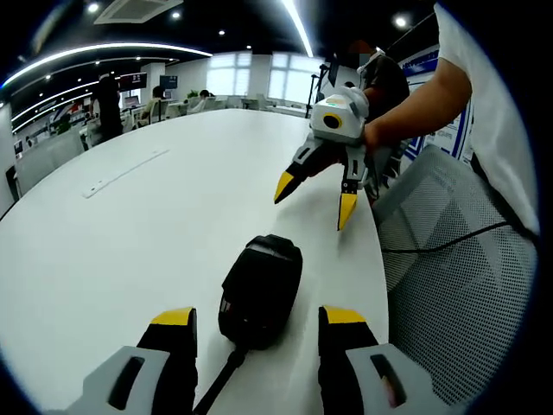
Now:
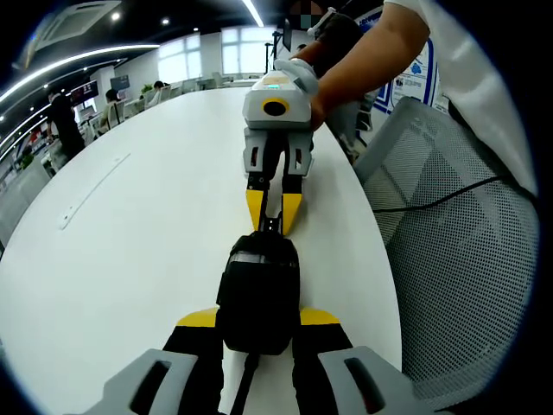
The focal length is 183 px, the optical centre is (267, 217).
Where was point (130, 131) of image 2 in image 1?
[172, 130]
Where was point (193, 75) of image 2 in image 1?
[238, 92]
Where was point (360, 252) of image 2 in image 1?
[363, 283]
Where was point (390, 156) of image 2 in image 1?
[409, 202]
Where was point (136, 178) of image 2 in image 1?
[170, 173]
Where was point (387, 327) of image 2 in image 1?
hidden
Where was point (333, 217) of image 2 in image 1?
[345, 248]
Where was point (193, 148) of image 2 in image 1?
[229, 160]
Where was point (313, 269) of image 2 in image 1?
[316, 289]
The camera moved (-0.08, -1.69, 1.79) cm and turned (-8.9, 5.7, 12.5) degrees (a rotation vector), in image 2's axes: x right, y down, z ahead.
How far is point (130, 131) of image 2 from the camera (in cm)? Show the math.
In image 1: (172, 130)
Lens distortion: too large to triangulate
Estimated depth ≈ 56.8 cm
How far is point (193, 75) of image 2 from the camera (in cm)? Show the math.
In image 1: (238, 92)
Lens distortion: too large to triangulate
Estimated depth ≈ 383.6 cm
